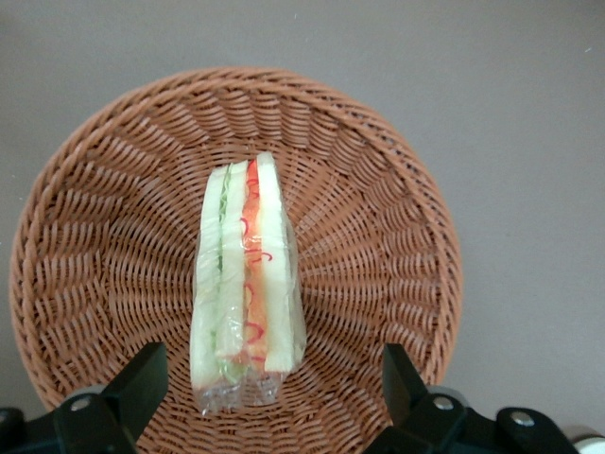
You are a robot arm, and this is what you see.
> How far must the end effector travel sideways and vertically to aim directly at the basket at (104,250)? A rough figure will do.
In the plane at right angles to the fingers, the tool must move to align with the basket by 0.14 metres left and 0.02 metres up.
> Tool tip moves 0.06 metres along its heading. Still short of the basket afterwards?
yes
